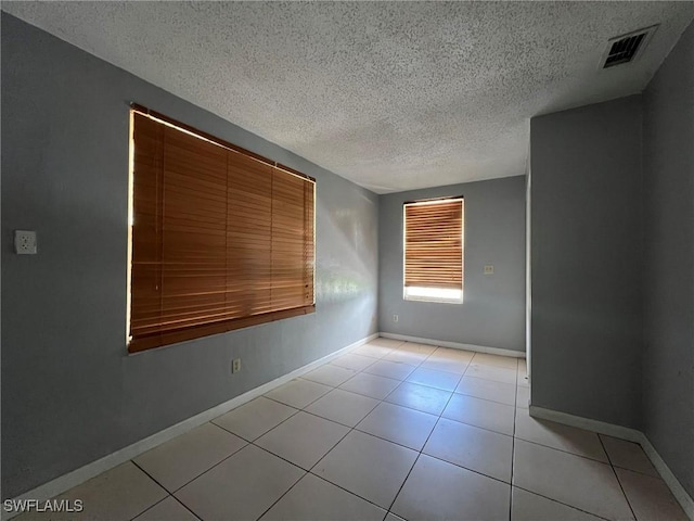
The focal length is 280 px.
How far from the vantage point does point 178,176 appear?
6.73 feet

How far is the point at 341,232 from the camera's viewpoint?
3.87 meters

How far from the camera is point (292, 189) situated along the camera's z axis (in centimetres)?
307

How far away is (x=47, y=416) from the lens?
58.0 inches

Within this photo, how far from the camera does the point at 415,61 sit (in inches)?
66.1

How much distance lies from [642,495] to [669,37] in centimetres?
250

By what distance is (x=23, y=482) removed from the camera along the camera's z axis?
139 cm

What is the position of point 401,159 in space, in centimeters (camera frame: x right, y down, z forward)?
(64, -119, 326)

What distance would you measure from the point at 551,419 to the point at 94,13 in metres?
3.96

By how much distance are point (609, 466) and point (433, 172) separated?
3.20m

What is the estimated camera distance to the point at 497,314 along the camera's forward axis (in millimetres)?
3930

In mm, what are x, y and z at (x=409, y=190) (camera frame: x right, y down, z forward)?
(1044, -1171, 4629)

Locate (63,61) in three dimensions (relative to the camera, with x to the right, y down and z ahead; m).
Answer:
(-1.59, -1.12, 1.55)

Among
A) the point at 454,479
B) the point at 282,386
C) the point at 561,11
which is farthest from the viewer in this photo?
the point at 282,386

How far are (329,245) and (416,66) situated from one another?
7.41ft

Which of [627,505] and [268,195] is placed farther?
[268,195]

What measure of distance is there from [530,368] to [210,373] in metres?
2.70

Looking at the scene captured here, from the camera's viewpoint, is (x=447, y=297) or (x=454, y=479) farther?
(x=447, y=297)

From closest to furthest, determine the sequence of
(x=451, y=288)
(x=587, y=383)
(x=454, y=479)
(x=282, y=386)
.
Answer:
(x=454, y=479) → (x=587, y=383) → (x=282, y=386) → (x=451, y=288)

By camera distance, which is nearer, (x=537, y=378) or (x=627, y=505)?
(x=627, y=505)

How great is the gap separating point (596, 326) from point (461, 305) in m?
2.08

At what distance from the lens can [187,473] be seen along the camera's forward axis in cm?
166

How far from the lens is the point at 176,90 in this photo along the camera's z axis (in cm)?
200
